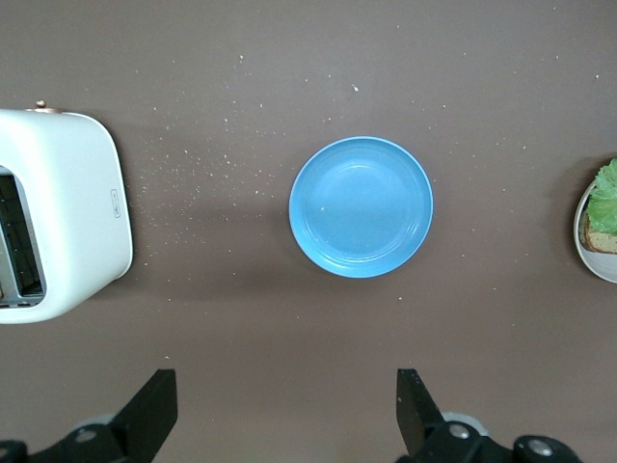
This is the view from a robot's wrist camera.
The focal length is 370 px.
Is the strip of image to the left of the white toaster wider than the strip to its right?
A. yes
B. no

B

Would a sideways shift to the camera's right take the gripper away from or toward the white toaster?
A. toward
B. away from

B

